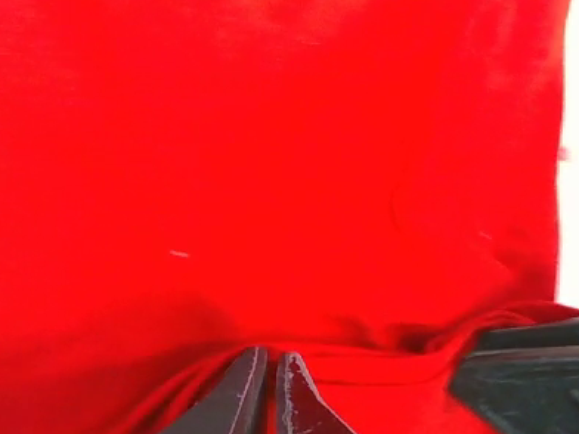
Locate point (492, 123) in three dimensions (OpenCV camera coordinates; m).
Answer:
(0.079, -0.036, 0.224)

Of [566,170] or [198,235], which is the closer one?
[198,235]

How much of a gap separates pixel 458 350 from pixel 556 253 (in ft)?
0.257

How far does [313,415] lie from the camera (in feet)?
0.312

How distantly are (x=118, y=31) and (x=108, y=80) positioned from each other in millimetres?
13

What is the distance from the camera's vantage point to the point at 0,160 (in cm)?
13.8

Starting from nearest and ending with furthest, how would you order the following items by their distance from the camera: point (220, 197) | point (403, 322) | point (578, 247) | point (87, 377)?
point (87, 377) < point (220, 197) < point (403, 322) < point (578, 247)

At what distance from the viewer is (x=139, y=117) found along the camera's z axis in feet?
0.512

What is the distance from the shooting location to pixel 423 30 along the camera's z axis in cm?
20.5

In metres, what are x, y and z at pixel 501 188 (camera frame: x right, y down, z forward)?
(0.083, -0.011, 0.226)

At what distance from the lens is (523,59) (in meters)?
0.234

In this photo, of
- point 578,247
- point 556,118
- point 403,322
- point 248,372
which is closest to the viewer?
point 248,372

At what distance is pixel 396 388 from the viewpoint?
18.8 centimetres

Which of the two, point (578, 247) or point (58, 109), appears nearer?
point (58, 109)

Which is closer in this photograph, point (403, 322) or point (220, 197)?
point (220, 197)

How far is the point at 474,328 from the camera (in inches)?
7.97

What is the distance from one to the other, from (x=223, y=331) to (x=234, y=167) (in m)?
0.047

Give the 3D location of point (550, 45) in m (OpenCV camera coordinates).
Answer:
(0.108, -0.071, 0.242)

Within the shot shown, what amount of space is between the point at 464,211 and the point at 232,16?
4.21 inches

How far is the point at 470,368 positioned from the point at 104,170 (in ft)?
0.381

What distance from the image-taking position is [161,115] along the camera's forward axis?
15.9 cm

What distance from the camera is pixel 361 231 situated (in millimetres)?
189

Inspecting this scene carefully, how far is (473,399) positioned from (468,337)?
38 millimetres
